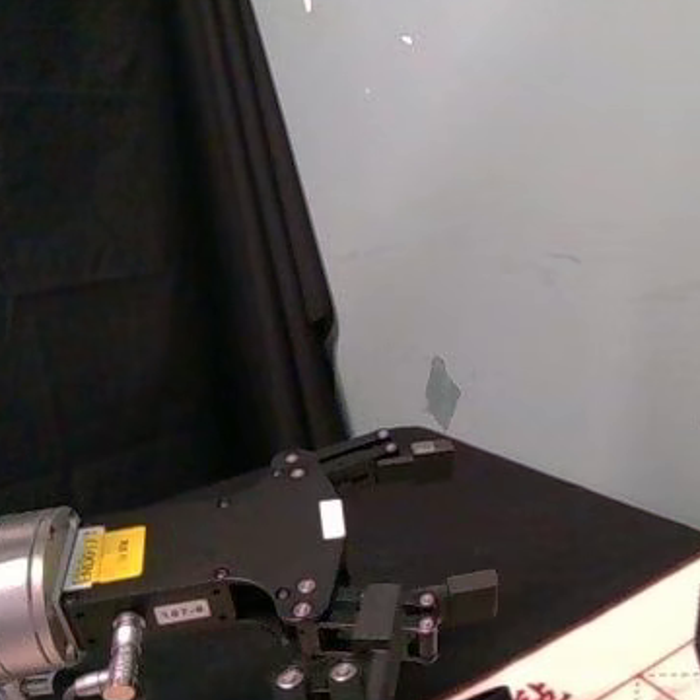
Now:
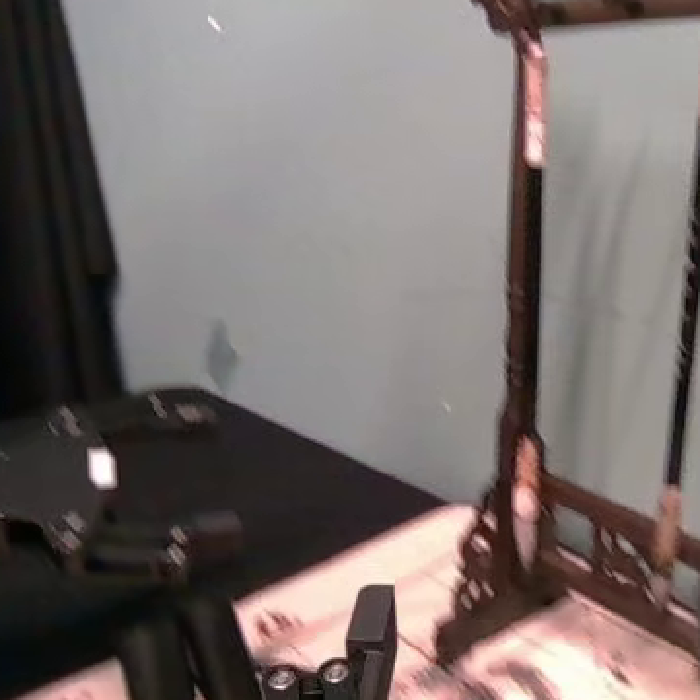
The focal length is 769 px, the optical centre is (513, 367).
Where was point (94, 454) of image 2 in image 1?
[324, 503]
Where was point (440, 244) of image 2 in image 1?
[683, 229]
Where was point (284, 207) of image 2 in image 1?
[496, 220]
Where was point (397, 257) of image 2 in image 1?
[630, 254]
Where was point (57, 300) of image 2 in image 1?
[282, 350]
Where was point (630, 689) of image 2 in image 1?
out of view
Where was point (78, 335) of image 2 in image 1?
[303, 383]
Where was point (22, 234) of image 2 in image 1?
[246, 288]
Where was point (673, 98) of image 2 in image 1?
out of view
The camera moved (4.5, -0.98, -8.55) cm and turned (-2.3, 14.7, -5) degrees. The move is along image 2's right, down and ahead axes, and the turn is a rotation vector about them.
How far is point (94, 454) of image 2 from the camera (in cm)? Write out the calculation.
Same point in image 1: (324, 503)
Lens distortion: small
Corrected for the turn = (324, 503) rotated by (2.3, -14.7, 5) degrees = (86, 456)
Shift in x = 86 - 94 = -8 px, too small to triangulate
Depth by eye ≈ 35.7 cm
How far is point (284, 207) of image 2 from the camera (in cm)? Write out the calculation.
Same point in image 1: (496, 220)
Lens distortion: small
Corrected for the turn = (496, 220) rotated by (2.3, -14.7, 5) degrees = (307, 172)
Shift in y = 172 - 207 = -35 px
Pixels from centre = 172 - 367 = -195 px
Depth = (focal length · move down - pixels from centre · move ahead) / shift = (769 · (-0.98) - (-195) · (-8.55)) / (-35) = (-753.62 - 1667.25) / (-35) = -2420.87 / (-35) = 69.2 cm
